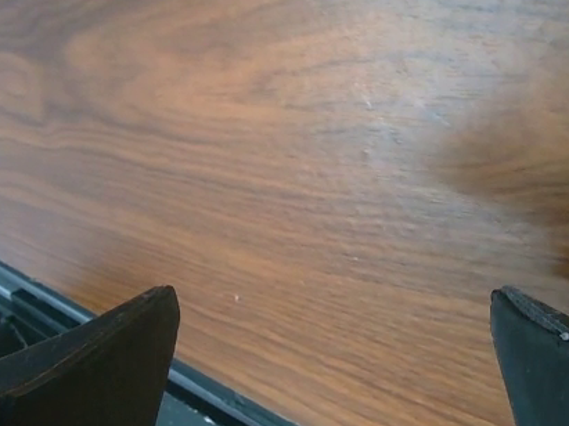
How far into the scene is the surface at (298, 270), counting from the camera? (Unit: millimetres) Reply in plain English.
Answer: From the lens, the surface at (298, 270) is about 234 millimetres away.
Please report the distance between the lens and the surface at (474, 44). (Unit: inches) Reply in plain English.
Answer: The distance between the lens and the surface at (474, 44) is 5.7 inches.
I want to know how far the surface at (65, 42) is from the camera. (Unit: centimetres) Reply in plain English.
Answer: The camera sees the surface at (65, 42) at a depth of 30.0 centimetres.
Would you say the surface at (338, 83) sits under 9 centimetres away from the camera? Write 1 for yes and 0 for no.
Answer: 0
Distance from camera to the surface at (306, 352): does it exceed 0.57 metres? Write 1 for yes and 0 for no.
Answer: 0
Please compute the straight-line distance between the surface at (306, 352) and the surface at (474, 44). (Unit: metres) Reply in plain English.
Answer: The distance of the surface at (306, 352) from the surface at (474, 44) is about 0.160 metres.
